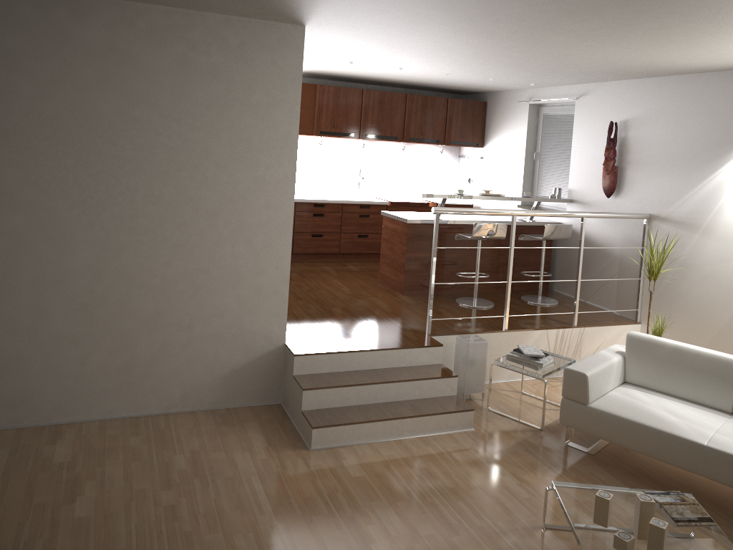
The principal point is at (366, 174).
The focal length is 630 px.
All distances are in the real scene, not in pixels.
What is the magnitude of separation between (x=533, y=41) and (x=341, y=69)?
9.61 ft

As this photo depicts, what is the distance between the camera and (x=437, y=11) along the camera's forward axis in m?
3.77

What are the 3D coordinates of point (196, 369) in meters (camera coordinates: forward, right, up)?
(4.45, -1.21, -1.38)

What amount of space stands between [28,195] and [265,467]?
7.36 ft

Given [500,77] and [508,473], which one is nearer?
[508,473]

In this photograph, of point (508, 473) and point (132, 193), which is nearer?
point (508, 473)

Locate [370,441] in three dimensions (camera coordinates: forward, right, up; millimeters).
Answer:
(4162, 26, -1771)

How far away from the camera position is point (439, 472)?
384 cm

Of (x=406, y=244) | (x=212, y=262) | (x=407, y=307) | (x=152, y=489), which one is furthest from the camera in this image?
(x=406, y=244)

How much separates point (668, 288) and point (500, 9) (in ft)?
11.5

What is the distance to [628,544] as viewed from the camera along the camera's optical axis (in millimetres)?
2756

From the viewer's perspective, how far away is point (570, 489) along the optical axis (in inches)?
129

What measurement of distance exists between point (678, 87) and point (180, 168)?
4434 mm

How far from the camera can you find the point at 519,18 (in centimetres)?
382

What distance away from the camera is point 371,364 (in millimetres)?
4682

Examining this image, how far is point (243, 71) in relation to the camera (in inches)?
174

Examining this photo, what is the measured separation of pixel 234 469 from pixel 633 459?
8.56ft

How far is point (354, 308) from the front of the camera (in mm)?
5813

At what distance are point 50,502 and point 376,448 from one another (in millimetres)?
1898

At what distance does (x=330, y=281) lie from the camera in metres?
6.85

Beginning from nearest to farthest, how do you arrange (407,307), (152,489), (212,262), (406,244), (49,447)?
(152,489) → (49,447) → (212,262) → (407,307) → (406,244)

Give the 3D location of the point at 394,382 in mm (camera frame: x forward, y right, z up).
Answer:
(4489, 202, -1490)

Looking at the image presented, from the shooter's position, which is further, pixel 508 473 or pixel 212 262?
pixel 212 262
